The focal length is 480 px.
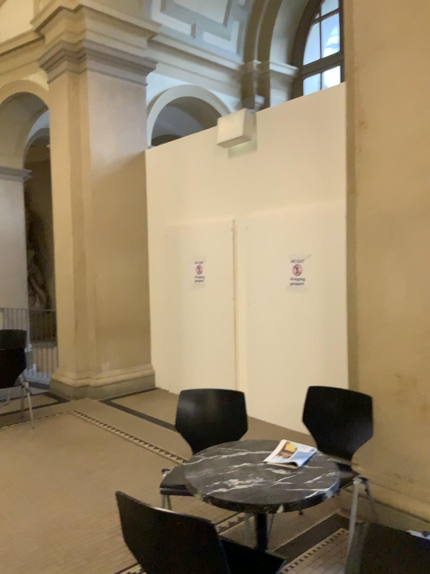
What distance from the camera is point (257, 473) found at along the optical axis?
1943 mm

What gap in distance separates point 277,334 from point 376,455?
74.4 inches

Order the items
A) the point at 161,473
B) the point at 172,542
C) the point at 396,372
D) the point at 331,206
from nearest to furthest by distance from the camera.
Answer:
1. the point at 172,542
2. the point at 396,372
3. the point at 161,473
4. the point at 331,206

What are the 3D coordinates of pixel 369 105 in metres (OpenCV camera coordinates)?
(0.91, -1.07, 2.85)

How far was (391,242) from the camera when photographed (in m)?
2.79

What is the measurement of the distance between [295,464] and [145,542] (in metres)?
0.72

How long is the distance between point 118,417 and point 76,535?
7.08 ft

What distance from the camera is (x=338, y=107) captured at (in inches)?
162

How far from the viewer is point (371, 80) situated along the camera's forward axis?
284 cm

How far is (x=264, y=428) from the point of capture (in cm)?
457

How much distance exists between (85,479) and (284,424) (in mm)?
1959

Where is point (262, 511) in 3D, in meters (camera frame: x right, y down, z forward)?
(0.17, 0.83, 1.76)

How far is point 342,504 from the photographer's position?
3.05 metres

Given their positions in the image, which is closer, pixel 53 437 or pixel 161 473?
pixel 161 473

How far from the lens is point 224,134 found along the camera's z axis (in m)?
4.98

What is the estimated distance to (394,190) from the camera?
9.07 ft

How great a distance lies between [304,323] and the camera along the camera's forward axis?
4.45 meters

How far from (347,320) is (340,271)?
3.90 feet

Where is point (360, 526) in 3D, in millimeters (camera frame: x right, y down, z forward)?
(798, 1331, 2645)

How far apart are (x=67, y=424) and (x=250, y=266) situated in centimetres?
241

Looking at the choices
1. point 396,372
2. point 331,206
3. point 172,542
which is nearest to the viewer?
point 172,542

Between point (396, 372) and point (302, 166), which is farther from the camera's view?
point (302, 166)
